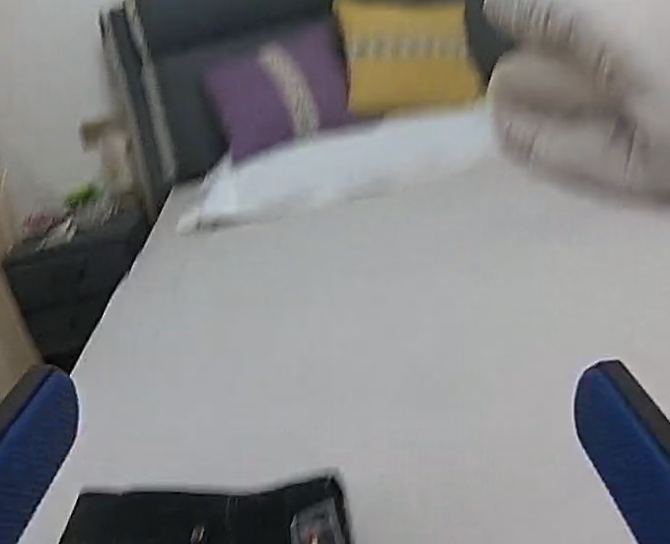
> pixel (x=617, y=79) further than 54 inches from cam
no
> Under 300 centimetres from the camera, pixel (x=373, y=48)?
yes
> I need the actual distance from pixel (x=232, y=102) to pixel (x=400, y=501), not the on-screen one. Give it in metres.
1.418 metres
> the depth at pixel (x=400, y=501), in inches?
21.2 inches
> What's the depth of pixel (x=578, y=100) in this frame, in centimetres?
113.2 centimetres
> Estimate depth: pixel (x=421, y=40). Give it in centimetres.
175.3 centimetres
